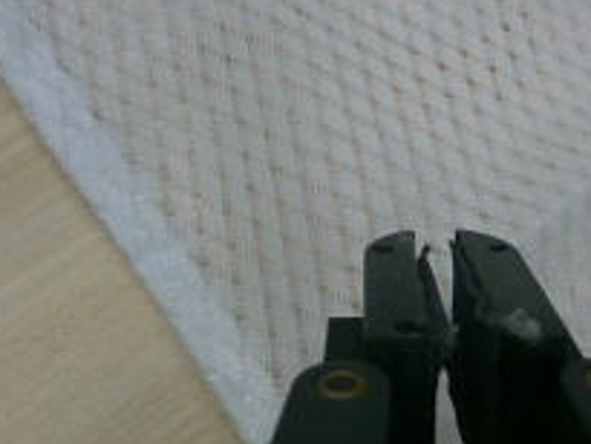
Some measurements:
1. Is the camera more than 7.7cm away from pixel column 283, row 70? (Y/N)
Y.
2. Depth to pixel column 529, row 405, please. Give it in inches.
I'd say 3in.
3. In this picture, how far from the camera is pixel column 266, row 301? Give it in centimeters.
The depth is 14cm.
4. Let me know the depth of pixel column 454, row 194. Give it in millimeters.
Its depth is about 148mm.
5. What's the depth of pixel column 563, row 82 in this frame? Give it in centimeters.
Around 16cm.
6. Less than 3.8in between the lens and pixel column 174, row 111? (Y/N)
N.
